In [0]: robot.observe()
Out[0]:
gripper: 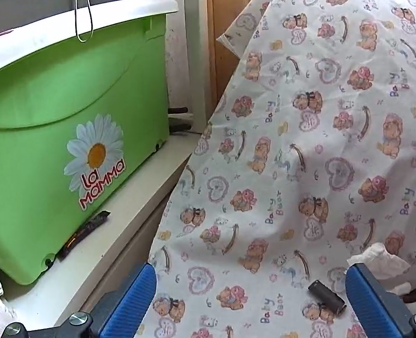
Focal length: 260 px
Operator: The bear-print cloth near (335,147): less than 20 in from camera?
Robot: Yes
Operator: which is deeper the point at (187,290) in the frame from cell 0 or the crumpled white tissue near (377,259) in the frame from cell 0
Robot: the point at (187,290) in the frame from cell 0
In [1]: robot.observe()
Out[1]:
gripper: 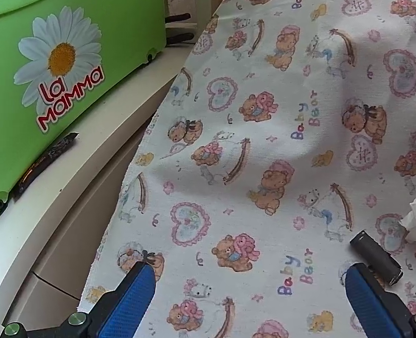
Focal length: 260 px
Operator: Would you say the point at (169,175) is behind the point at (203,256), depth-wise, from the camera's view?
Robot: Yes
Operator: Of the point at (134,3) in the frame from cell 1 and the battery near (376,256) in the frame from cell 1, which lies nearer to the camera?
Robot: The nearer one is the battery near (376,256) in the frame from cell 1.
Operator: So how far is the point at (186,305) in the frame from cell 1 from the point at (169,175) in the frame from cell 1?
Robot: They're about 4.1 in apart.
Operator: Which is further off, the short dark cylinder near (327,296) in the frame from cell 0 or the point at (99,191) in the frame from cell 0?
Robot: Looks like the point at (99,191) in the frame from cell 0.
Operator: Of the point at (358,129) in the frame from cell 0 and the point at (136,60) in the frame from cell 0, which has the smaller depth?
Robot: Looks like the point at (358,129) in the frame from cell 0.
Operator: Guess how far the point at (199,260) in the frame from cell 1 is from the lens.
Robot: The point at (199,260) in the frame from cell 1 sits about 7.2 in away.
